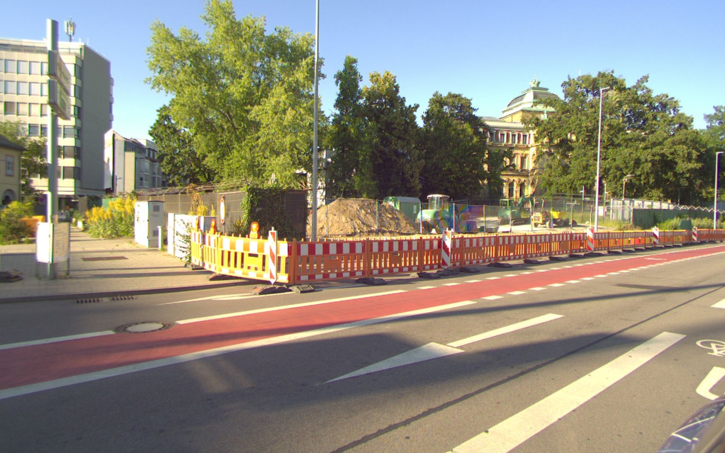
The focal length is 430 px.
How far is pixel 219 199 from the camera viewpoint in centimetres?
1694

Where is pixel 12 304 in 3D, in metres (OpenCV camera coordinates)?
(-6.23, 1.33, 7.40)

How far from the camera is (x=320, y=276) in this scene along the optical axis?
1019 cm

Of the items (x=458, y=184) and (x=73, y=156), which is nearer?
(x=458, y=184)

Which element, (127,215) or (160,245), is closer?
(160,245)

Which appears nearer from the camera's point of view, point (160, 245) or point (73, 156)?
point (160, 245)

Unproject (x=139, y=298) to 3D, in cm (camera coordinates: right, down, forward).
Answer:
(-437, 136, 826)

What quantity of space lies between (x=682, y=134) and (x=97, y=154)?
297 feet

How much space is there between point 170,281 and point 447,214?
23401 mm

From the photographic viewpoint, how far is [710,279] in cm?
1192

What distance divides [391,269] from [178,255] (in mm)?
7384

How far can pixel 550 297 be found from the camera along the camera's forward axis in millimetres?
8839

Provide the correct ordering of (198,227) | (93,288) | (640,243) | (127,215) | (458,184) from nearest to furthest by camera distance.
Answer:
(93,288)
(198,227)
(127,215)
(640,243)
(458,184)

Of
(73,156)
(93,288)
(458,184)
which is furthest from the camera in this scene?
(73,156)

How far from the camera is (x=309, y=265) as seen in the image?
1332 centimetres

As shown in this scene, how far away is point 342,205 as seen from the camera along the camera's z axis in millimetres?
25372

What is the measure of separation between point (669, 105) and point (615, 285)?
70.7m

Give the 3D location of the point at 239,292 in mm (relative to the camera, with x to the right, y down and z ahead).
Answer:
(-2593, 1337, 9002)

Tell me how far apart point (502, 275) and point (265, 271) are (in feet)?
21.7

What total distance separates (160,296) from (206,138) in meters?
36.7

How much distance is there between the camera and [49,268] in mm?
9585

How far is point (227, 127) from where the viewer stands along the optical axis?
41.7 meters

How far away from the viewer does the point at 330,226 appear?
2334 cm
